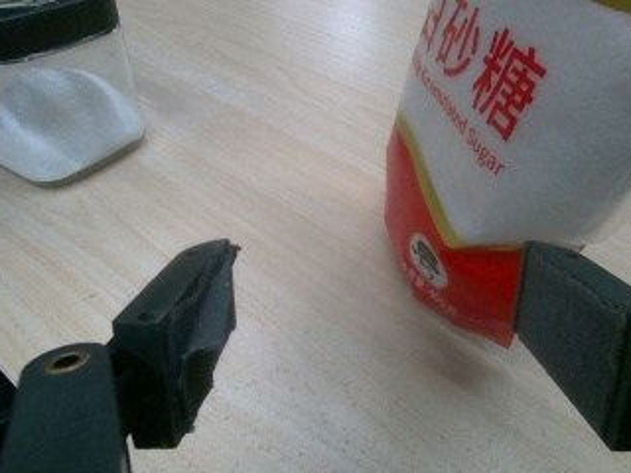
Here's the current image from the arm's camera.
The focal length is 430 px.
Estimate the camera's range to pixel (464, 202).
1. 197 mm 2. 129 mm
2
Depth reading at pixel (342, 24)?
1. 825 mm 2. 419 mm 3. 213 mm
2
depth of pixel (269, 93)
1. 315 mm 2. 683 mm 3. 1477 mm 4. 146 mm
1
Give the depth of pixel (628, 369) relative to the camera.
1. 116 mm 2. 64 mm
2
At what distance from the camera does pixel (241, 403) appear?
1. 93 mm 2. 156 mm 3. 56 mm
2
